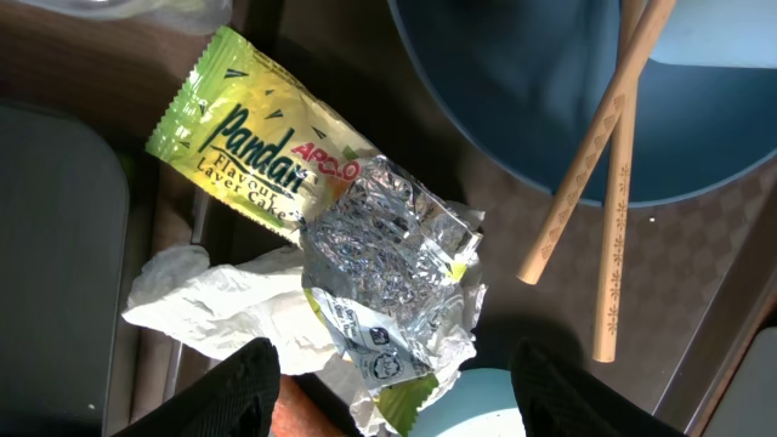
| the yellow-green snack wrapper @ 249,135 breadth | 2.8 inches |
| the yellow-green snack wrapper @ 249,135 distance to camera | 5.8 inches |
